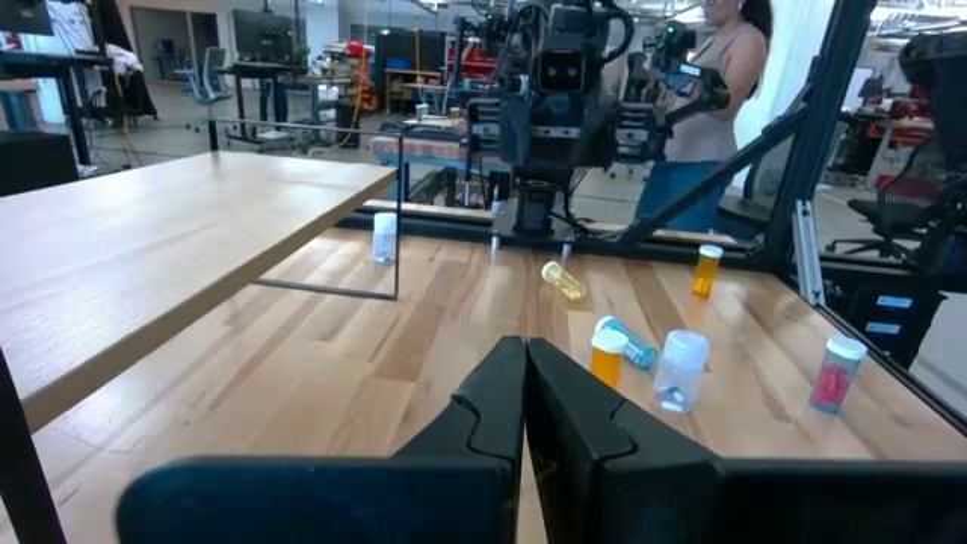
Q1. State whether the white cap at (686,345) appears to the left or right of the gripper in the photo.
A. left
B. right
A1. B. right

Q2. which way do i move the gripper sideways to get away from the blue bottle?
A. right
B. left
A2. B. left

